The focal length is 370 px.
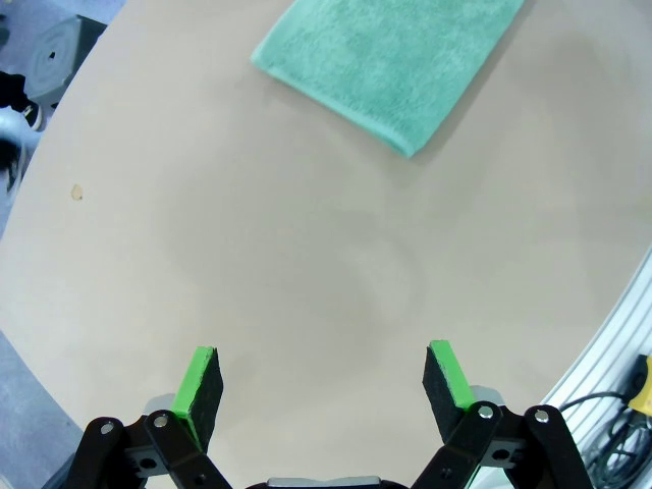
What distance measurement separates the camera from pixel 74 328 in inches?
13.46

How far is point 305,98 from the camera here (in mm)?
292

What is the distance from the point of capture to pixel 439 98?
0.277m

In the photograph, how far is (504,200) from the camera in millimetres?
279

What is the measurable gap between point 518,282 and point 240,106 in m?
0.281

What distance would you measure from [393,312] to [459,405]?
20.2 centimetres

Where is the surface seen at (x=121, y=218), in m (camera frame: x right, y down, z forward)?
(-0.198, -0.031, 0.322)

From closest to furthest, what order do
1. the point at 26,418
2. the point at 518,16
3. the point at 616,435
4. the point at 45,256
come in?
the point at 518,16 < the point at 45,256 < the point at 616,435 < the point at 26,418

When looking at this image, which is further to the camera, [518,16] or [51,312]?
[51,312]

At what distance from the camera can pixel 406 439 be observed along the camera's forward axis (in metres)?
0.306

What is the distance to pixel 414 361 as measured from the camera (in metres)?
0.300

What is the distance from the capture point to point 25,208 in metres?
0.340

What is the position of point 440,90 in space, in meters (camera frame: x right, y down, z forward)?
(0.096, -0.133, 0.277)

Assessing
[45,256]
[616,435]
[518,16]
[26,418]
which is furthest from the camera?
[26,418]

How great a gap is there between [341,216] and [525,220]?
0.155 metres

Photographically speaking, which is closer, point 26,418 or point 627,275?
point 627,275

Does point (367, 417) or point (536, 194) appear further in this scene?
point (367, 417)

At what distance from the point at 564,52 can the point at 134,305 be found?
1.575ft

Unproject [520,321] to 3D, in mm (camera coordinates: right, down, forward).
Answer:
(169, 62, 286)

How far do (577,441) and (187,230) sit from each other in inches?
23.66

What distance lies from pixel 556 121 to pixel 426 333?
22.0cm

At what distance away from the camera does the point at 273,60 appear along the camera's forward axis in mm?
291

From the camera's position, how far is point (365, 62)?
28.2cm
